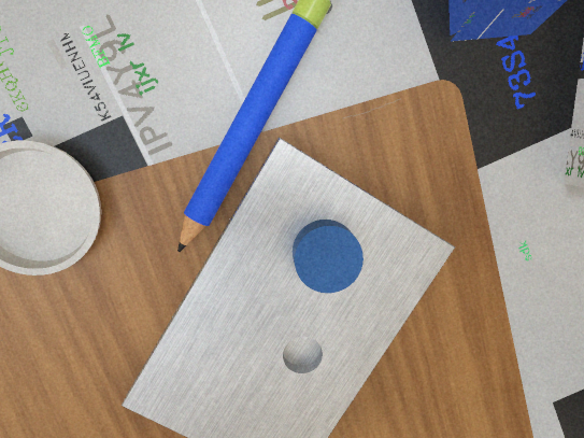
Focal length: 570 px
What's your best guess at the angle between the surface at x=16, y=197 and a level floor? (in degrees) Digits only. 0
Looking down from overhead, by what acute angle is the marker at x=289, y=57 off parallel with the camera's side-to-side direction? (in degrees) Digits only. 60
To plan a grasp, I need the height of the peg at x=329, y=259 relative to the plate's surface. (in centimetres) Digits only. 2
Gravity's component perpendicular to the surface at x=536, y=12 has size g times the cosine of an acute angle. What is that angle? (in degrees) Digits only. 75
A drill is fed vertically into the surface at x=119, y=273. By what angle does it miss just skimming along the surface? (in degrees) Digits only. 90
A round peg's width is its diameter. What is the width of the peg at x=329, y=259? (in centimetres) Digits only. 3
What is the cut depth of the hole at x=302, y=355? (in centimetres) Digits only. 1
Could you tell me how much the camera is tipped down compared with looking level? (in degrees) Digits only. 80
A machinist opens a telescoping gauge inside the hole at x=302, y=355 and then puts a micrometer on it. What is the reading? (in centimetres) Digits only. 2
